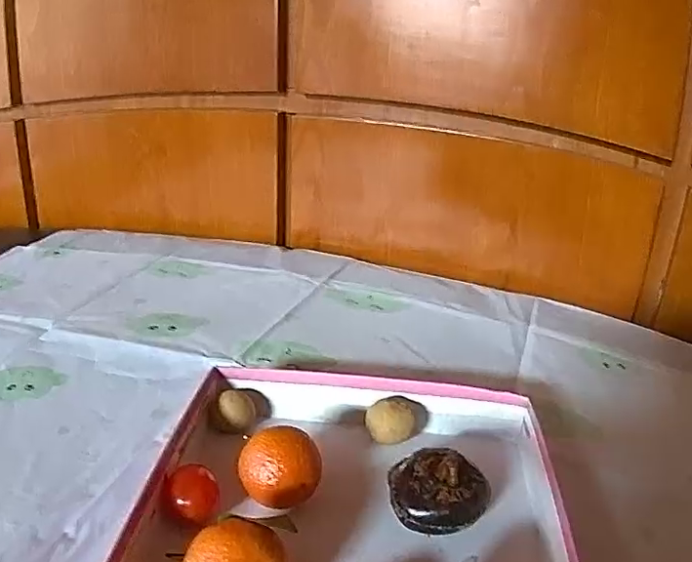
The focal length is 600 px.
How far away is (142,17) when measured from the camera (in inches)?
23.88

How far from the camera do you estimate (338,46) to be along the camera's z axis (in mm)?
560

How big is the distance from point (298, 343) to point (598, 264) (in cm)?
31.1

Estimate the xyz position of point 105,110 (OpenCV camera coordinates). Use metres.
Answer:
(-0.274, -0.220, 0.664)

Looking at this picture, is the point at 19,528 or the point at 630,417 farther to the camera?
the point at 630,417

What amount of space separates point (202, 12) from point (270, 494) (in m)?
0.525

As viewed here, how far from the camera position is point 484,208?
0.569 meters

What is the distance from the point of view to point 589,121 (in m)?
0.508

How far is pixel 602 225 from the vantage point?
0.535 m

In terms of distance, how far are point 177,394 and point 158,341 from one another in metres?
0.071

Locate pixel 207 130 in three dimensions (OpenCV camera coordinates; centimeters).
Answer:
(-14.4, -17.1, 63.4)

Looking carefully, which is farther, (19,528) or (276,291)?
(276,291)

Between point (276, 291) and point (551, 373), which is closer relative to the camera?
point (551, 373)

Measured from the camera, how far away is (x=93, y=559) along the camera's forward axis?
0.759 ft

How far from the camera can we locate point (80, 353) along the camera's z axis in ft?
1.340

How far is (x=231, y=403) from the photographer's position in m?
0.320

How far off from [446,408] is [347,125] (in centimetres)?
34.1
